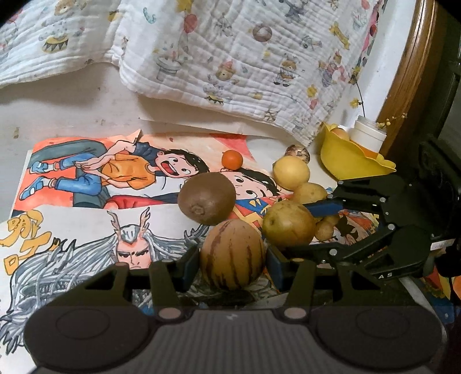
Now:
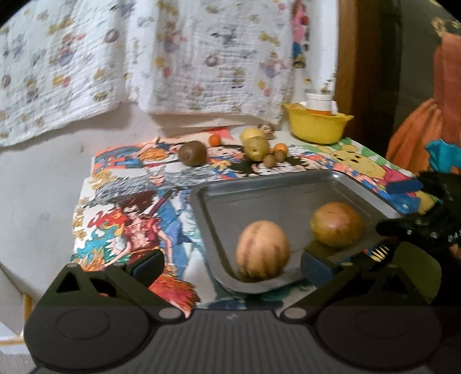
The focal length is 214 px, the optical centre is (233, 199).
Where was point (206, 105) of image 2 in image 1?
[231, 99]
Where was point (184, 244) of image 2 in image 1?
out of view
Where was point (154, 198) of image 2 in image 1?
hidden
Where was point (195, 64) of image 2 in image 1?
[237, 28]
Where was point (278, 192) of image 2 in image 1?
hidden
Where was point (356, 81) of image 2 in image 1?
[404, 122]
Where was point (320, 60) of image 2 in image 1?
[369, 81]
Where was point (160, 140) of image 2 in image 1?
[142, 138]
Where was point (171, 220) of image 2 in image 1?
out of view
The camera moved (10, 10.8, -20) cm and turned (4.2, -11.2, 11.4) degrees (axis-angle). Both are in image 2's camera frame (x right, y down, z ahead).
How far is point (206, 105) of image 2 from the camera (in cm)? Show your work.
Match in image 1: (231, 99)
Lens distortion: too large to triangulate
Depth ≈ 52.2 cm
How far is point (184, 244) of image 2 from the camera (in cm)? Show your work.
Match in image 1: out of view, so can't triangulate
Depth ≈ 24.0 cm
